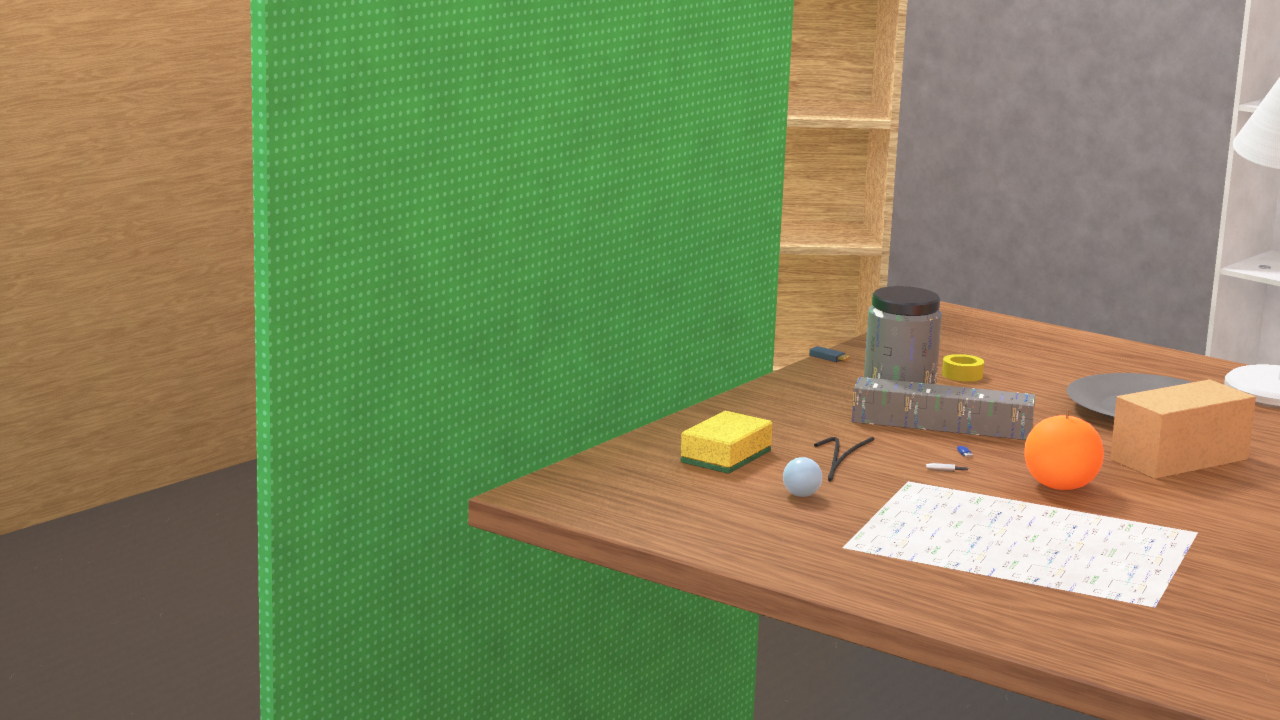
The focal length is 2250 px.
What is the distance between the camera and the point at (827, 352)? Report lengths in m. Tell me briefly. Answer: Roughly 2.73 m from the viewpoint.
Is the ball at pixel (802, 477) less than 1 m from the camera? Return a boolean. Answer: False
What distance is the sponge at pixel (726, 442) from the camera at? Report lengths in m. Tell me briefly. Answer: Close to 2.32 m.
